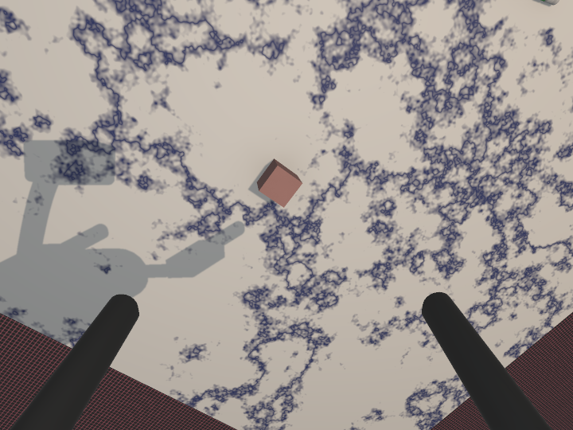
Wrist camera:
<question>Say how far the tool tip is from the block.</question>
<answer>approx. 18.6cm</answer>
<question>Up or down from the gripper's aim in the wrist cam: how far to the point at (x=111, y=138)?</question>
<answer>up 3.1cm</answer>
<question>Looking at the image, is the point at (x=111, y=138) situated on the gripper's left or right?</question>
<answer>left</answer>
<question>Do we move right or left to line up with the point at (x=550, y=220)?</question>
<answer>right</answer>
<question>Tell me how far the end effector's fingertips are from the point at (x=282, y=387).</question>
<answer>approx. 34.6cm</answer>
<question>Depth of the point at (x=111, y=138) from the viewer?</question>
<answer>approx. 29.9cm</answer>
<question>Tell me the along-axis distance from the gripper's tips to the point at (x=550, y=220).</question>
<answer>approx. 25.3cm</answer>
